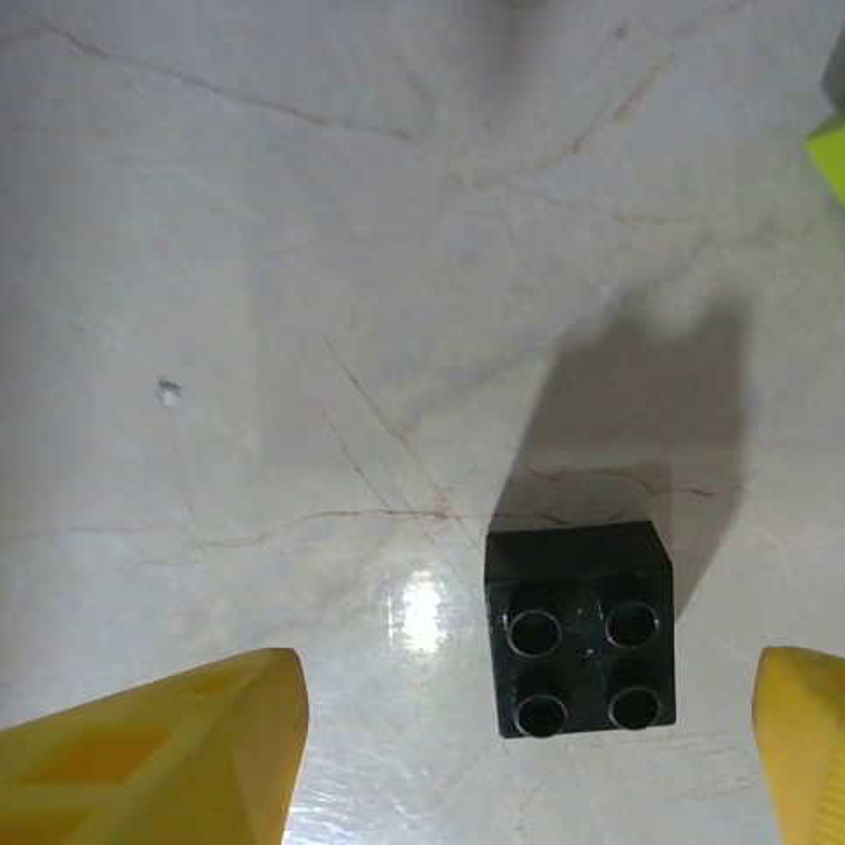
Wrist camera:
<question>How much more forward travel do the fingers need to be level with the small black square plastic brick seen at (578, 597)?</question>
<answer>2.3cm.</answer>
